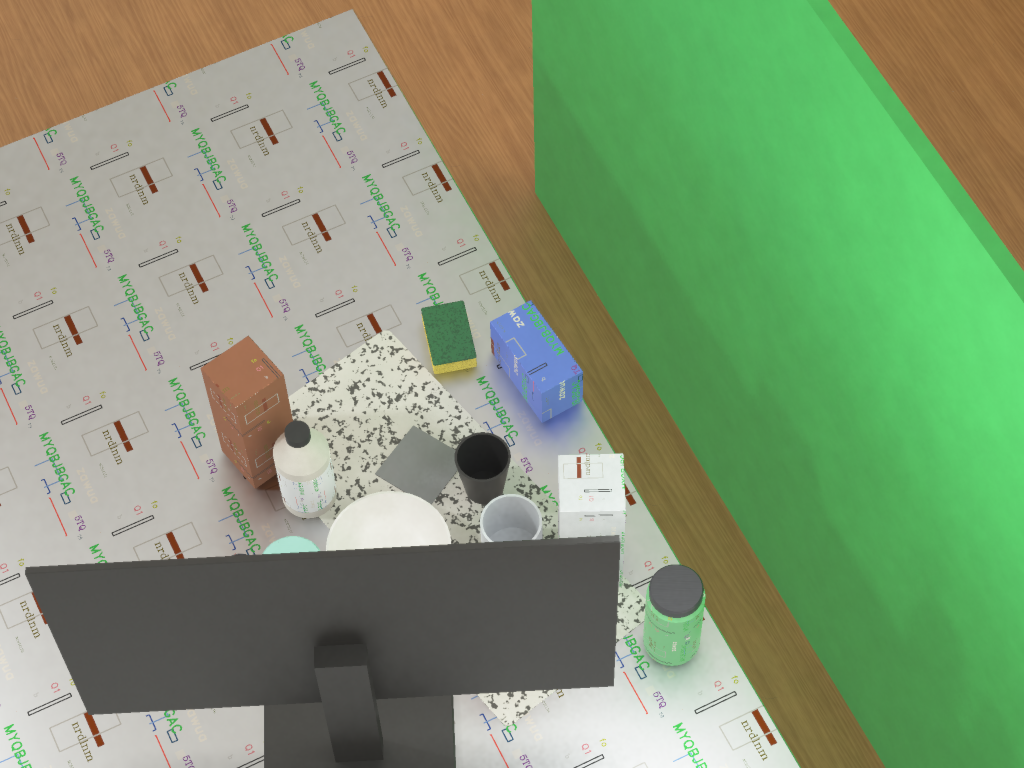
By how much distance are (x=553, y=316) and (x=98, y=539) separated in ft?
3.635

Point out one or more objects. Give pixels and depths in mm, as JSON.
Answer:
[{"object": "tile", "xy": [419, 465], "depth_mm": 2919}, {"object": "cup", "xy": [483, 466], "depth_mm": 2904}]

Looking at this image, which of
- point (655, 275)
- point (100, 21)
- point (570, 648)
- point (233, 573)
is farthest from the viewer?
point (100, 21)

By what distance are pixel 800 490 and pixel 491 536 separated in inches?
22.14

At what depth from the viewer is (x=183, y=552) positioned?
2870mm

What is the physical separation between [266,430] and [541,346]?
357mm

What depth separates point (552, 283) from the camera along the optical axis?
3.816 m

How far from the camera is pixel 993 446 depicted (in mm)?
2555

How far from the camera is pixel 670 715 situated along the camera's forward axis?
9.028 feet

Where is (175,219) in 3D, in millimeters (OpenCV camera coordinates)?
(-442, -216, 3115)

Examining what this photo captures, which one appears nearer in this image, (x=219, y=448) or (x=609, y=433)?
(x=219, y=448)

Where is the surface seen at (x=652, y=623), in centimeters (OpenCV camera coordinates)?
(16.0, 27.3, 270.4)

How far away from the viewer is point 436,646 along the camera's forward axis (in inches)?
99.17

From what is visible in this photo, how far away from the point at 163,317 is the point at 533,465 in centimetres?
52.1

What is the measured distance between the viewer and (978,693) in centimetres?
291.1

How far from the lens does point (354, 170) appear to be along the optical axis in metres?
3.149

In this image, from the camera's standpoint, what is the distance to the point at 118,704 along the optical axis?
2610mm

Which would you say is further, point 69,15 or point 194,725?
point 69,15
